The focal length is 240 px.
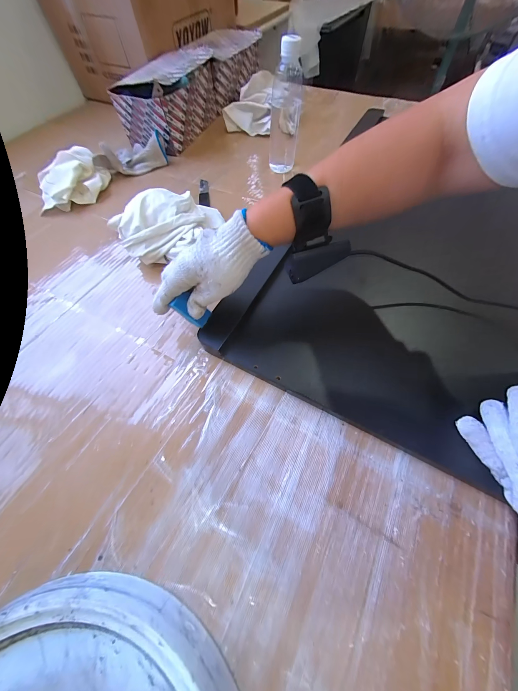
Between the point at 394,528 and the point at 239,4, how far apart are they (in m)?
1.625

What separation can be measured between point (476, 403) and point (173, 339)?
38.7 centimetres

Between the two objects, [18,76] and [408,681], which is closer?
[408,681]

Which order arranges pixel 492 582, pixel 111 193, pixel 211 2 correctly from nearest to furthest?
pixel 492 582 < pixel 111 193 < pixel 211 2

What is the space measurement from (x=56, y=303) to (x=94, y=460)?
0.878ft

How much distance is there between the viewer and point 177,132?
0.579 metres

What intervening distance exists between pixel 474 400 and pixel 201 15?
122.3 centimetres

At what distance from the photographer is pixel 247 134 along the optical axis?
0.652 m

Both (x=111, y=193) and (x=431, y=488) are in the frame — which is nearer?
(x=431, y=488)

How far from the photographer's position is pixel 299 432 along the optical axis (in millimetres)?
277

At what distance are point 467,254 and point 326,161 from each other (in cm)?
29.7

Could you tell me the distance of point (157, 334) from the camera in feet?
1.145

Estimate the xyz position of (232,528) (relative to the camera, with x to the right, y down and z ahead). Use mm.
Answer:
(-26, 180, 236)

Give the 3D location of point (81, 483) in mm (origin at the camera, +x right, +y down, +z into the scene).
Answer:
(-192, 150, 260)

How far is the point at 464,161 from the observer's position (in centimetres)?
20.4

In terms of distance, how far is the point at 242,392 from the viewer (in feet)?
0.996

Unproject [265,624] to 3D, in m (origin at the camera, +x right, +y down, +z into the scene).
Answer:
(0.005, 0.237, 0.204)

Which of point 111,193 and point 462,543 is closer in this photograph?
point 462,543

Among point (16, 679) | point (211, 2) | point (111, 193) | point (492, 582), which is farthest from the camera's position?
point (211, 2)

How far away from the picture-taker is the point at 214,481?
256 mm

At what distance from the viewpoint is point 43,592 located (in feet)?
0.656

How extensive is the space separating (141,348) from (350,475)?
30.7cm

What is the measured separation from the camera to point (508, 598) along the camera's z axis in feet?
0.671
